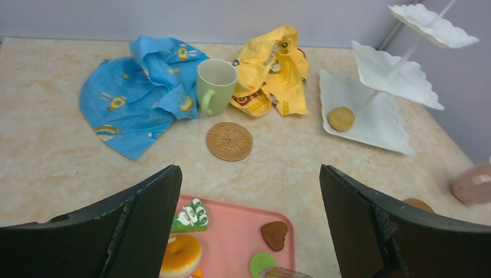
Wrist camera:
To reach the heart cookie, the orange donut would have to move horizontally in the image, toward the right.
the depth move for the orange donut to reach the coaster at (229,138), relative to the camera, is farther
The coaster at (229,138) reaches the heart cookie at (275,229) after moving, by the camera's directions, 8.7 cm to the right, 15.6 cm down and 10.0 cm back.
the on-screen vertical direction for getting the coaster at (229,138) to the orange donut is down
